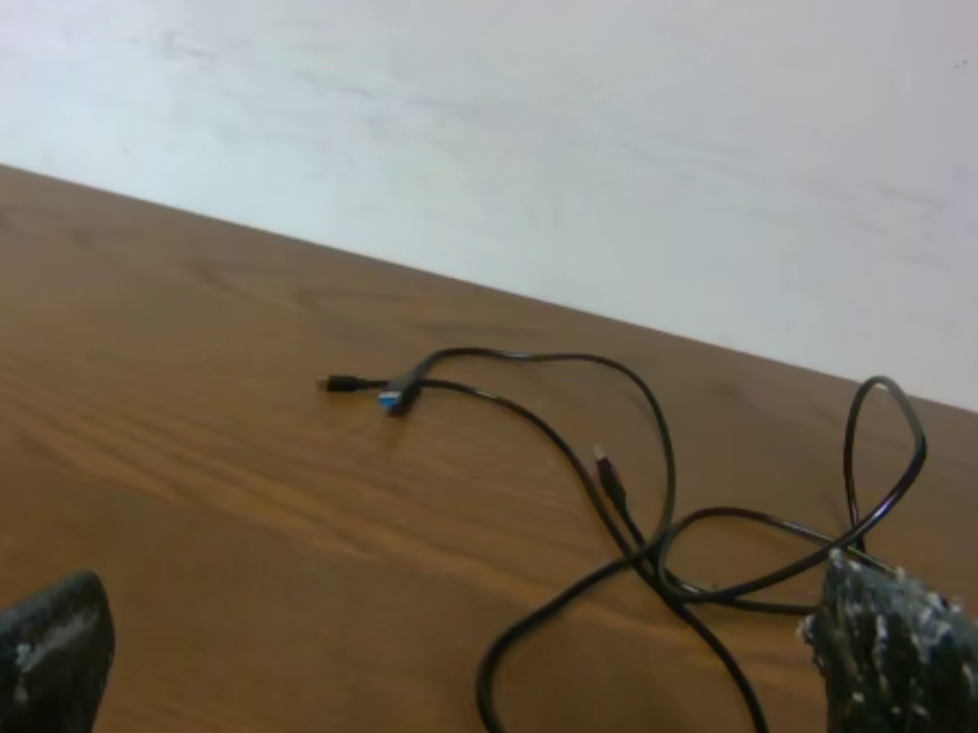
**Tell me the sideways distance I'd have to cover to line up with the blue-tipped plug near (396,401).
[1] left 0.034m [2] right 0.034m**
[1] left 0.034m

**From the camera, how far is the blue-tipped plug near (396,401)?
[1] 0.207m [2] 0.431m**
[2] 0.431m

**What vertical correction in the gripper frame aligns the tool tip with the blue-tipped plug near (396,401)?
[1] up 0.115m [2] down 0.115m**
[2] down 0.115m

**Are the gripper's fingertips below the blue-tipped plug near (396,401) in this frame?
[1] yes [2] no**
[1] yes

